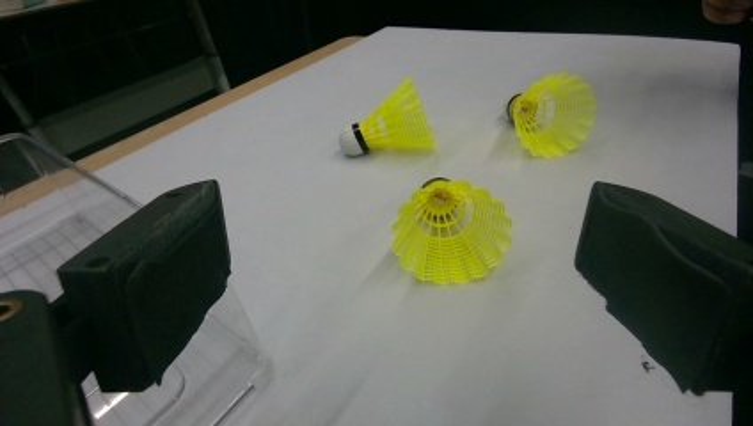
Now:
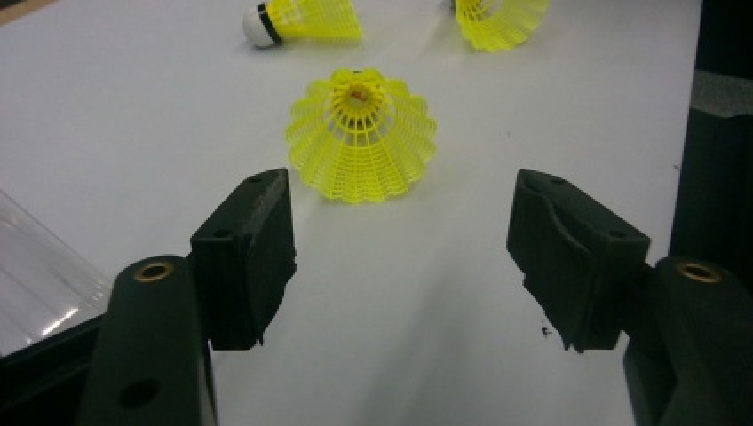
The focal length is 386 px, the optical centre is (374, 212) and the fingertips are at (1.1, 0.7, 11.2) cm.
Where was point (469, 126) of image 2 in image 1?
[535, 221]
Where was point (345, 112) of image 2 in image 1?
[429, 210]
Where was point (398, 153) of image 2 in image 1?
[477, 243]
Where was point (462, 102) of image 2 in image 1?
[526, 200]
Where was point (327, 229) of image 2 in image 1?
[421, 306]
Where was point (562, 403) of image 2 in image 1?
out of view
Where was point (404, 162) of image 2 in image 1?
[482, 250]
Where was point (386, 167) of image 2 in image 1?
[467, 255]
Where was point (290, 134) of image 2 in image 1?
[394, 228]
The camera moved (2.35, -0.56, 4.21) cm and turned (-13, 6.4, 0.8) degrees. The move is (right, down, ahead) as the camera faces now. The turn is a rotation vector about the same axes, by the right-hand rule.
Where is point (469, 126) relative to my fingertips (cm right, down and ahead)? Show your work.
Match in image 1: (535, 221)
Lens distortion: small
Corrected for the turn = (535, 221) rotated by (13, -6.4, -0.8) degrees = (489, 132)
Disparity in x = 489 − 469 = 20 px
Pixels from centre = 489 − 374 = 115 px
Depth = (focal length × move right − pixels from centre × move ahead) ÷ disparity = (386 × 2.35 − 115 × 4.21) ÷ 20 = (907.1 − 484.15) ÷ 20 = 422.95 ÷ 20 = 21.1 cm
Right of the camera = (x − centre x) × depth ÷ focal length = (469 − 374) × 21.1 ÷ 386 = 5.2 cm
Down from the camera = (y − centre y) × depth ÷ focal length = (126 − 212) × 21.1 ÷ 386 = -4.7 cm
Offset = (right, down, depth) − fingertips = (5.2, -4.7, 21.1) − (1.1, 0.7, 11.2) = (4.1, -5.4, 9.9) cm
Between the fingers? no
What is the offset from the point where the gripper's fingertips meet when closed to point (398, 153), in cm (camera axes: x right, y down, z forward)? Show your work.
Match in image 1: (477, 243)
Lens distortion: small
Corrected for the turn = (477, 243) rotated by (13, -6.4, -0.8) degrees = (432, 154)
Disparity in x = 432 − 398 = 34 px
Pixels from centre = 432 − 374 = 58 px
Depth = (focal length × move right − pixels from centre × move ahead) ÷ disparity = (386 × 2.35 − 58 × 4.21) ÷ 34 = (907.1 − 244.18) ÷ 34 = 662.92 ÷ 34 = 19.5 cm
Right of the camera = (x − centre x) × depth ÷ focal length = (398 − 374) × 19.5 ÷ 386 = 1.2 cm
Down from the camera = (y − centre y) × depth ÷ focal length = (153 − 212) × 19.5 ÷ 386 = -3.0 cm
Offset = (right, down, depth) − fingertips = (1.2, -3.0, 19.5) − (1.1, 0.7, 11.2) = (0.1, -3.7, 8.3) cm
Between the fingers? no
